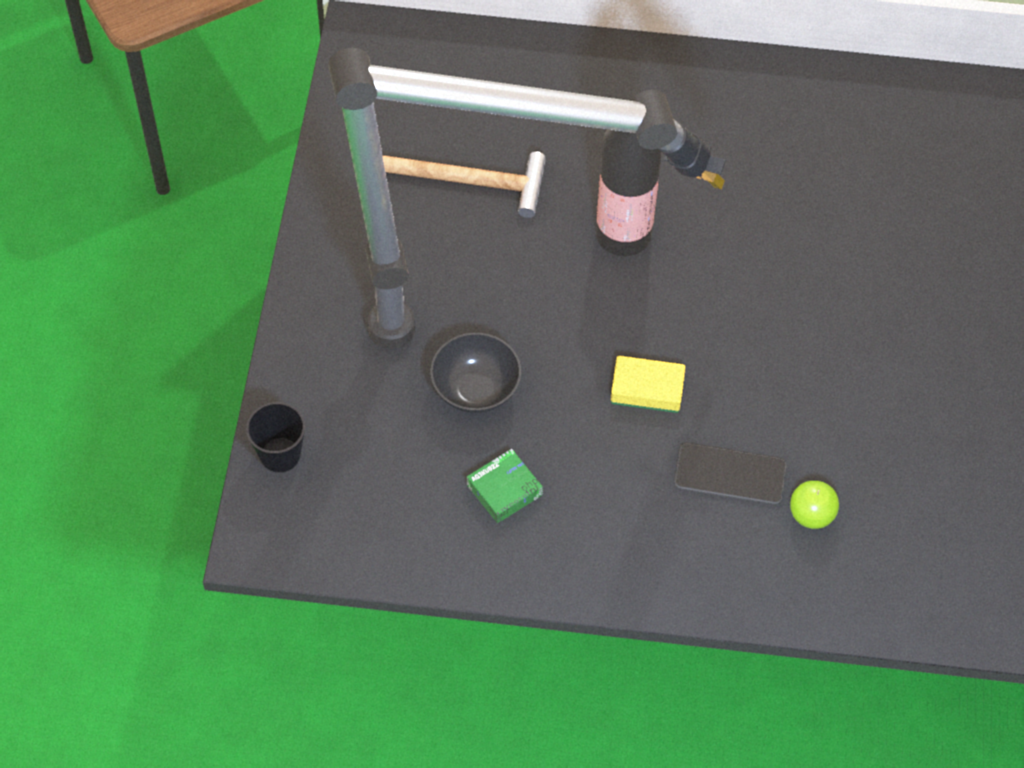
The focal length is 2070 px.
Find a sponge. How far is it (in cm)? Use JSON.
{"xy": [648, 384], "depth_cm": 305.8}
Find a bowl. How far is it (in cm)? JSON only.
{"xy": [475, 372], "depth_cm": 309.9}
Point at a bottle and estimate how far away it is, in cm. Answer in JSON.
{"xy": [626, 194], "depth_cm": 307.8}
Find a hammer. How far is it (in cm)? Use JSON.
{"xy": [479, 177], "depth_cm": 326.3}
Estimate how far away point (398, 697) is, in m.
3.539
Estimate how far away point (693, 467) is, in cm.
301.5
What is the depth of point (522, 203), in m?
3.237
